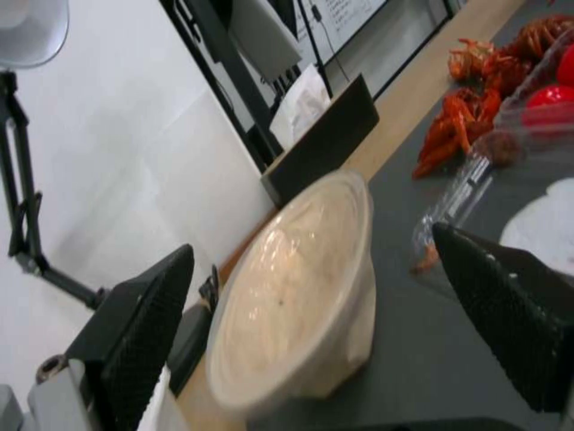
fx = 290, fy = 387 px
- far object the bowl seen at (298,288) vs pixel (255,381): bowl seen at (298,288)
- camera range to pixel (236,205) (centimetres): 55.8
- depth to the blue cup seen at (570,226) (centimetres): not in frame
